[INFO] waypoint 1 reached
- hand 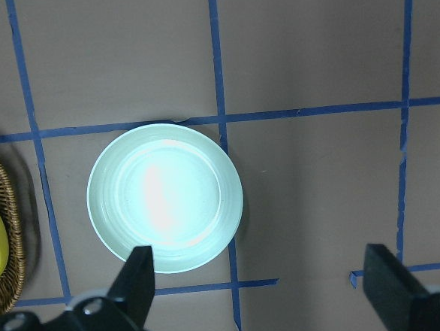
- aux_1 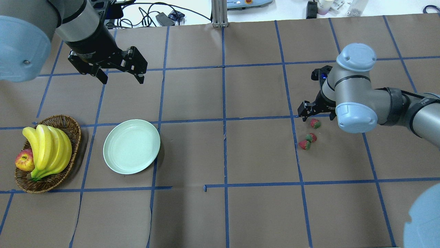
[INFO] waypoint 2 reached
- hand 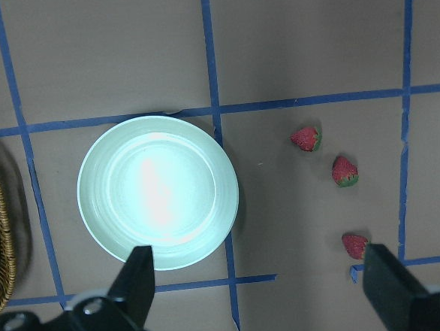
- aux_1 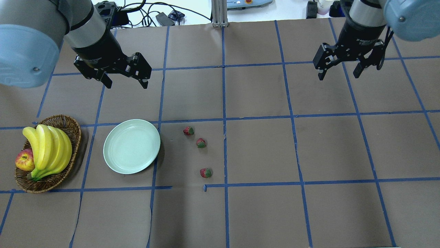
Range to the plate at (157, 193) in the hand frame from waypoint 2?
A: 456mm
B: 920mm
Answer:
A
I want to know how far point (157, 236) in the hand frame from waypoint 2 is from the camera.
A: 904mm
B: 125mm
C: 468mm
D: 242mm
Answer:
C
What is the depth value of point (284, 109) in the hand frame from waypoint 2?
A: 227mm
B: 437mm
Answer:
B
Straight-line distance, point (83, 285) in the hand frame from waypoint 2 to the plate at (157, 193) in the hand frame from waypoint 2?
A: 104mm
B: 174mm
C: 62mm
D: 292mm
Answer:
B
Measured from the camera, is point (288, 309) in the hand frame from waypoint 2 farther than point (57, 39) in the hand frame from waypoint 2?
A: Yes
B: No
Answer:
A
